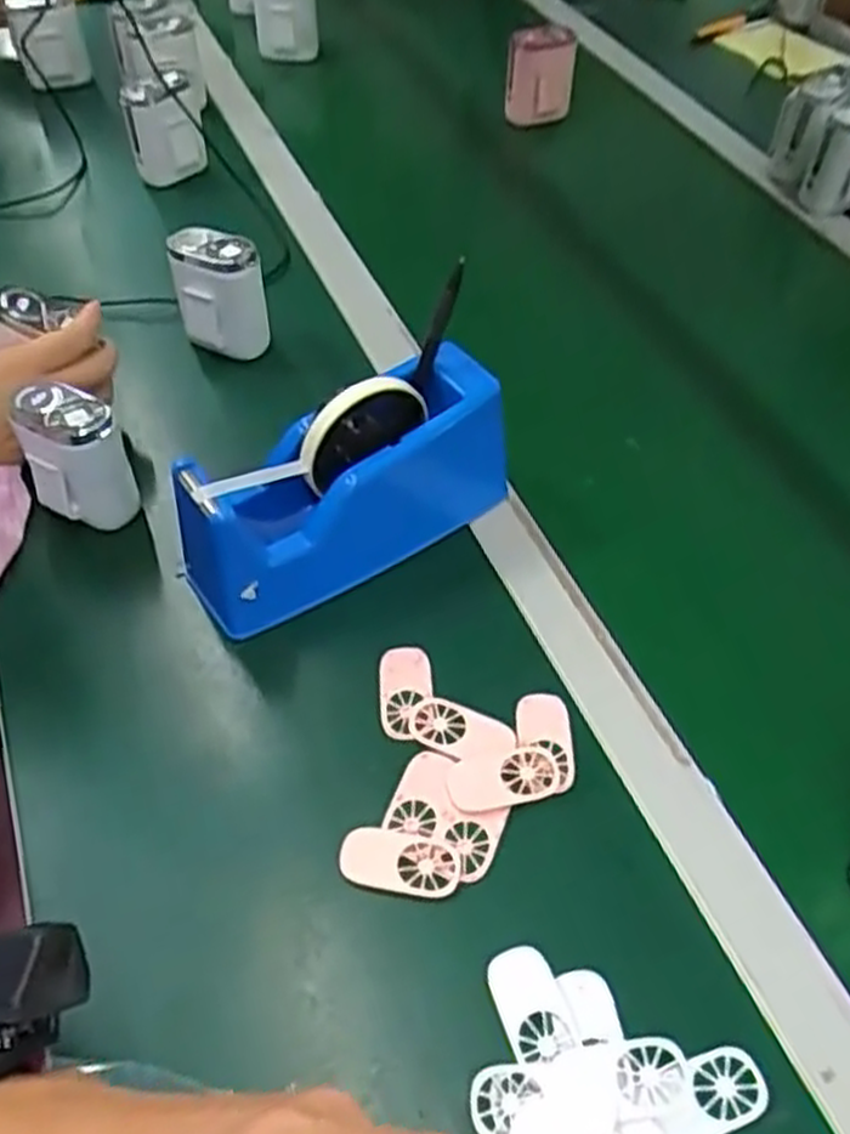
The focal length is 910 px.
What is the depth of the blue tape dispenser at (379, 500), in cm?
54.2
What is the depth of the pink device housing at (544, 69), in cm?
91.9
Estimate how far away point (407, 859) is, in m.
0.442
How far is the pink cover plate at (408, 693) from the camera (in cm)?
50.7
